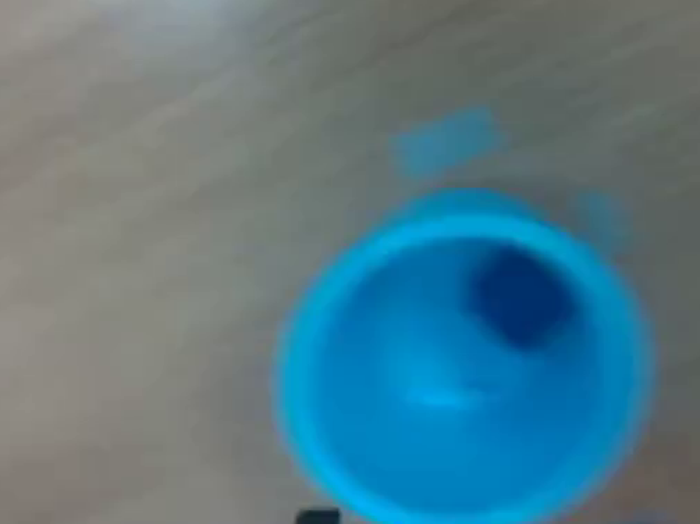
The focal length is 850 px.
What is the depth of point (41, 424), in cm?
33.2
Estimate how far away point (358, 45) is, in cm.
28.5
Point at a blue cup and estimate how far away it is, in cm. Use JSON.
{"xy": [464, 378], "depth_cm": 31.3}
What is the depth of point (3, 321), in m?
0.320
